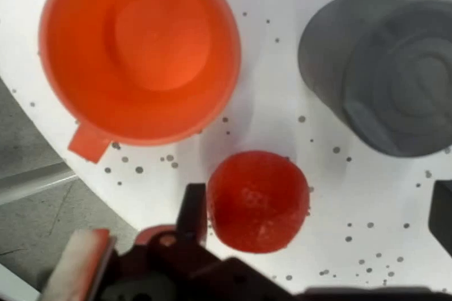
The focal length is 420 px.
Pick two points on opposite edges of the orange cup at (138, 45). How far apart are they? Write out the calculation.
Physical size ≈ 5.8 cm
Edges: (46, 75), (232, 16)
Apparent size = √((232 − 46)² + (75 − 16)²) = 195 px
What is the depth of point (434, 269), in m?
0.217
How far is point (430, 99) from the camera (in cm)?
11.3
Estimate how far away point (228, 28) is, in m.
0.124
